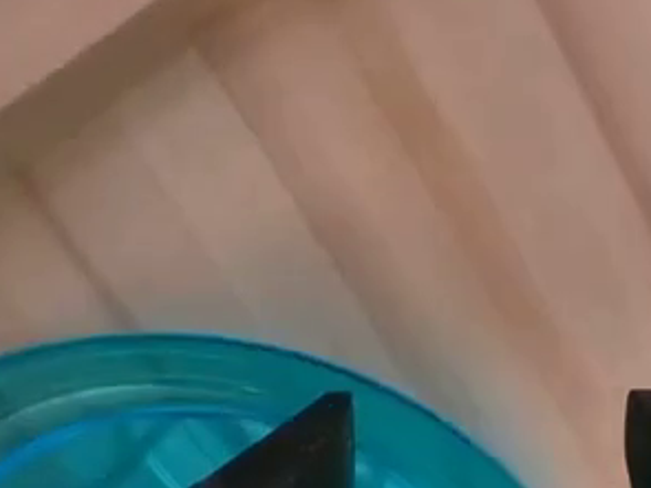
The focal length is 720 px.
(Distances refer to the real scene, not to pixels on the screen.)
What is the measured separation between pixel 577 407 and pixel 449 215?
0.145 feet

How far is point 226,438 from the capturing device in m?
0.130

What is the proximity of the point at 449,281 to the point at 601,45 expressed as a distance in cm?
4.8

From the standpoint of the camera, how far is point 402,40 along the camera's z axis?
119mm

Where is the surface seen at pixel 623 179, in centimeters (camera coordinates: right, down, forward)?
(5.2, -1.1, 12.0)

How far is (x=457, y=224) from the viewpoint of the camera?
0.124 meters

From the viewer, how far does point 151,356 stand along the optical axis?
133mm

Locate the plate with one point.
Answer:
[171,478]

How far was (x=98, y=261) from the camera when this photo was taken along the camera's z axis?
12.8 centimetres

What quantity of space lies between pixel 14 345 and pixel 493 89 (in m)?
0.096

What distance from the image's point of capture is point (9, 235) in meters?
0.127

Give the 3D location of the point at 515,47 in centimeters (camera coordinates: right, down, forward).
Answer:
(3.2, -3.2, 11.8)

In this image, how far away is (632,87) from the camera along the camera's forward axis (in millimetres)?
117

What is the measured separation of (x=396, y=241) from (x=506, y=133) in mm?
27

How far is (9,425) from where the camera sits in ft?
0.454
